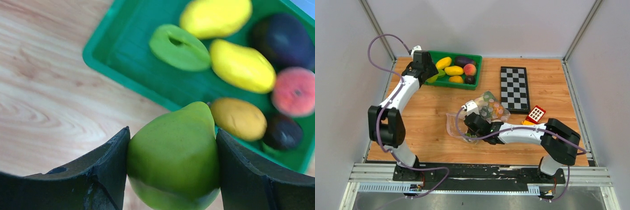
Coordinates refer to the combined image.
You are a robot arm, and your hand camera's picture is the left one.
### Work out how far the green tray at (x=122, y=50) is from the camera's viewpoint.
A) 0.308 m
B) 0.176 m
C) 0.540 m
A)

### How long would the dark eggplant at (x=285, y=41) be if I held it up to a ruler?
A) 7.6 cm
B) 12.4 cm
B)

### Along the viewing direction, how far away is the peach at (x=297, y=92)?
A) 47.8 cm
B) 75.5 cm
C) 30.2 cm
C)

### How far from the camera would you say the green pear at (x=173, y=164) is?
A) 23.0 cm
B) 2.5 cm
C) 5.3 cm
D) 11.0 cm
D)

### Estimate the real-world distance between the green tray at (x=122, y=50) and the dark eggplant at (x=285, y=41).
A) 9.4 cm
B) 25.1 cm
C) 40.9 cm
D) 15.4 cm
B)

